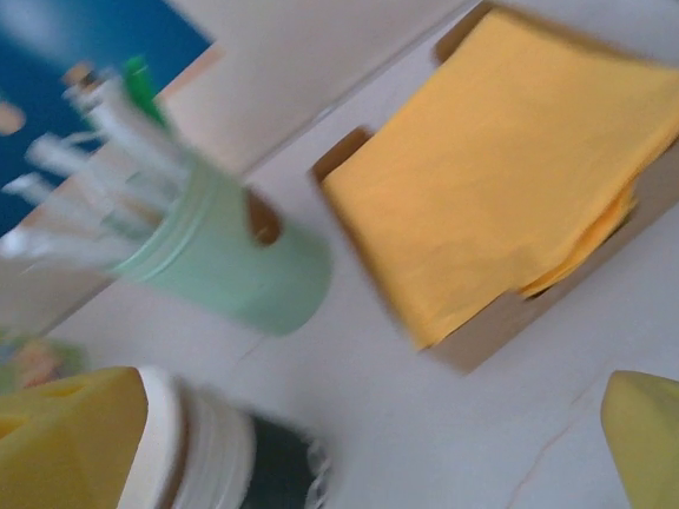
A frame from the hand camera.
**Question:** Fingertips to the takeout coffee at (217, 462): how far? Give it in meters. Tell me briefly.
**Answer:** The gap between the jaw tips and the takeout coffee at (217, 462) is about 0.185 m.

